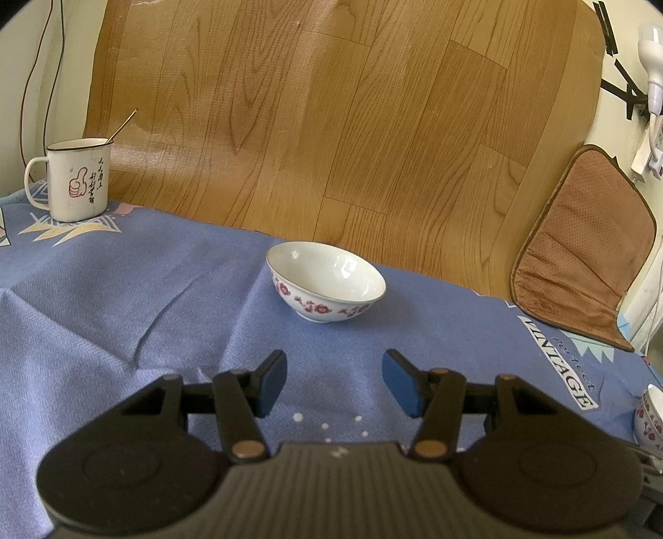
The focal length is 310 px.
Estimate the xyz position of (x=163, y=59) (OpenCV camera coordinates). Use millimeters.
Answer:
(-237, -304, 280)

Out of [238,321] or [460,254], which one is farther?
[460,254]

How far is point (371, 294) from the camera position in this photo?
236mm

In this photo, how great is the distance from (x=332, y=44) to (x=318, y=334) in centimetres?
33.6

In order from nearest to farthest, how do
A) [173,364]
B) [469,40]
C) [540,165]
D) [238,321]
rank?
[173,364], [238,321], [469,40], [540,165]

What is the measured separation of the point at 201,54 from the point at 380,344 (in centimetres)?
40.6

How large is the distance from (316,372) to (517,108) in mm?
415

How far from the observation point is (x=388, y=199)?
399mm

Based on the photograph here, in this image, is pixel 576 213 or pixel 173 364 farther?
pixel 576 213

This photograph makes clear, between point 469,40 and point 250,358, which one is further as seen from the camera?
point 469,40

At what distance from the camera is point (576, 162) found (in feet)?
1.132

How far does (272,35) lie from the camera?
282mm

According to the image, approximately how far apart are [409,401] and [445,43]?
40.5cm

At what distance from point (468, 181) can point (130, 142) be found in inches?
19.20

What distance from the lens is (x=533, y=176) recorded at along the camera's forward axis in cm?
37.5

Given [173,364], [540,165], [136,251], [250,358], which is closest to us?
[173,364]

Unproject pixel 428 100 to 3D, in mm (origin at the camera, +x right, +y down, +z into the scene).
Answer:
(113, -232, 328)

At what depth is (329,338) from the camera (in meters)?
0.221

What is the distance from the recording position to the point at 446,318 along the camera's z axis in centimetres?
29.6

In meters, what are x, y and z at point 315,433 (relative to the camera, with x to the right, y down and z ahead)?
(-0.012, 0.079, 0.150)

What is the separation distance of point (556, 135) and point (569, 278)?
0.828 feet

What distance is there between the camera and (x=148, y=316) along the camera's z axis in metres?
0.179

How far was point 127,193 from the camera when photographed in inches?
13.00
